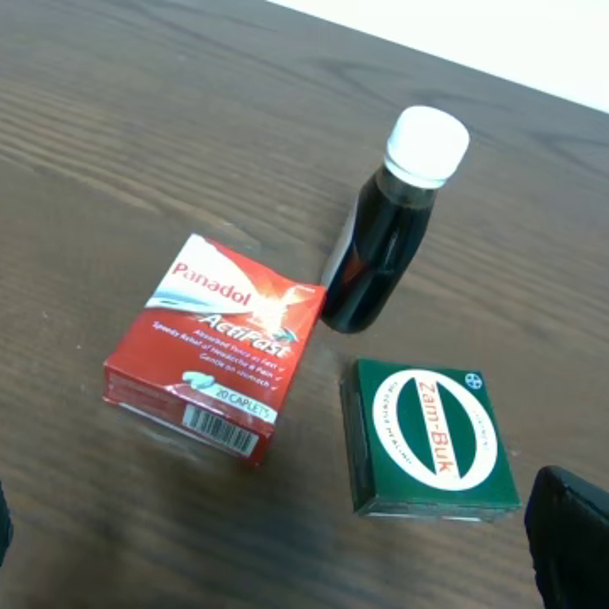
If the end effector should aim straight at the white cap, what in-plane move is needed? 3 in right, 1 in up
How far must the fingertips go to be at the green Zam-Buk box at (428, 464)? about 6 in
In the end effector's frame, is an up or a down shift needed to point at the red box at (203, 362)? down
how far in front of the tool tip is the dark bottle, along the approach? about 6 in
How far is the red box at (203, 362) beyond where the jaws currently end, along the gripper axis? about 5 in
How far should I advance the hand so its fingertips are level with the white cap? about 6 in
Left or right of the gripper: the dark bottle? right
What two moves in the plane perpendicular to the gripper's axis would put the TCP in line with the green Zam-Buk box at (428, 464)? 3 in right, 3 in down
